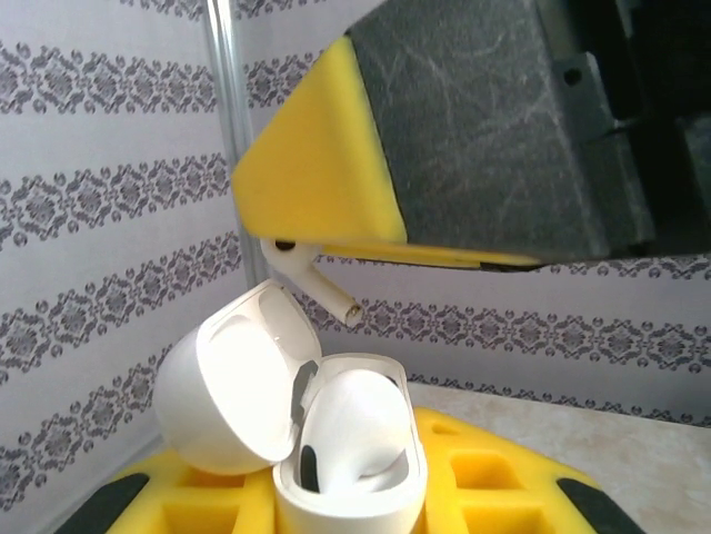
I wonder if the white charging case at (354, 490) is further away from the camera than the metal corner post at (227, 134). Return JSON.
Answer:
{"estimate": false}
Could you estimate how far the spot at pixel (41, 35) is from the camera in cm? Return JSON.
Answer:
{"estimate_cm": 47.4}
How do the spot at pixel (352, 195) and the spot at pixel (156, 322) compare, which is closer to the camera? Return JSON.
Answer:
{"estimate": "spot at pixel (352, 195)"}
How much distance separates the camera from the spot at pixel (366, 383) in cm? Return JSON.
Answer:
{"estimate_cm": 6.1}
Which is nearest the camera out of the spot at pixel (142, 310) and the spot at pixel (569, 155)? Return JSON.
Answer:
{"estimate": "spot at pixel (569, 155)"}
